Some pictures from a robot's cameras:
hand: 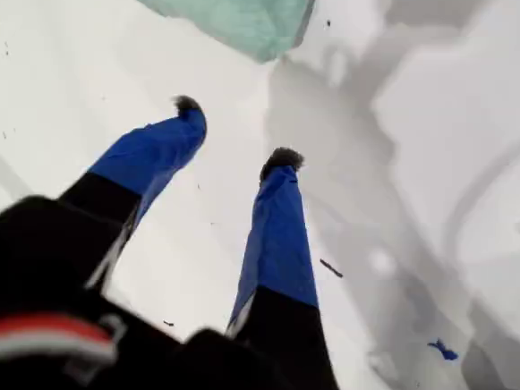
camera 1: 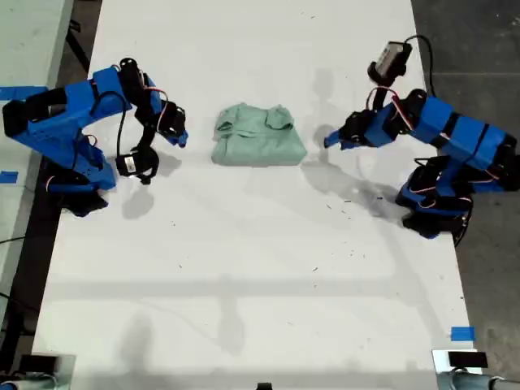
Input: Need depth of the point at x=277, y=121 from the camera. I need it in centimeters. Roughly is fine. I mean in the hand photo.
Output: 24 cm.
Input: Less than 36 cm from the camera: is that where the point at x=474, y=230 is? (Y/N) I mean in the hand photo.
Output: Y.
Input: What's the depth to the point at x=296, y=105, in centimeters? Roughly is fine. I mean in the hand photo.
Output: 22 cm.
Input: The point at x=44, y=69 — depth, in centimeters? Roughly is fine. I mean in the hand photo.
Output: 35 cm.
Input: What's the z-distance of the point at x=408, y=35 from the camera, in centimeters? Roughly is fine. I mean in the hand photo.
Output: 18 cm.
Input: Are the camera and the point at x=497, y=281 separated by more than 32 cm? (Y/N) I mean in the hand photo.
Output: N.
